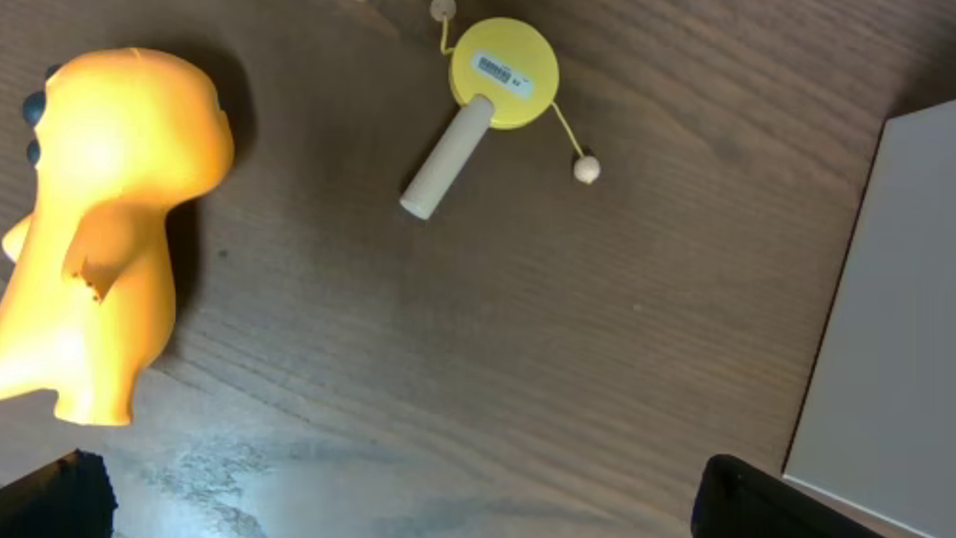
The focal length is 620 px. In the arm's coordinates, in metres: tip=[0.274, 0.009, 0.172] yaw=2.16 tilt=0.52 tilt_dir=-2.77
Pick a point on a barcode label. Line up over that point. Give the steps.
Barcode label: pixel (489, 65)
Where the gripper would land: (342, 366)
Error right in the picture ≈ 0.062 m
Error up in the picture ≈ 0.134 m
Picture right, in the arm's axes = (cos(yaw), sin(yaw)) = (cos(2.16), sin(2.16)) = (-0.556, 0.831)
Picture up, in the arm's axes = (-sin(yaw), cos(yaw)) = (-0.831, -0.556)
Move = error right · picture right + error up · picture up = 0.062 · (-0.556, 0.831) + 0.134 · (-0.831, -0.556) = (-0.146, -0.023) m
Target = tip + move = (0.274, 0.009) + (-0.146, -0.023) = (0.128, -0.014) m
Distance to move = √((-0.146)² + (-0.023)²) = 0.148 m
Lined up already (within 0.02 m)? 0.148 ≥ 0.02, so no
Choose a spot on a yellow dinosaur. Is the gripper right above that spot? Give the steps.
Yellow dinosaur: pixel (132, 145)
Where the gripper would land: (342, 366)
Error right in the picture ≈ -0.076 m
Error up in the picture ≈ 0.082 m
Picture right, in the arm's axes = (cos(yaw), sin(yaw)) = (cos(2.16), sin(2.16)) = (-0.556, 0.831)
Picture up, in the arm's axes = (-sin(yaw), cos(yaw)) = (-0.831, -0.556)
Move = error right · picture right + error up · picture up = -0.076 · (-0.556, 0.831) + 0.082 · (-0.831, -0.556) = (-0.026, -0.109) m
Target = tip + move = (0.274, 0.009) + (-0.026, -0.109) = (0.248, -0.100) m
Distance to move = √((-0.026)² + (-0.109)²) = 0.112 m
Lined up (within 0.02 m)? 0.112 ≥ 0.02, so no
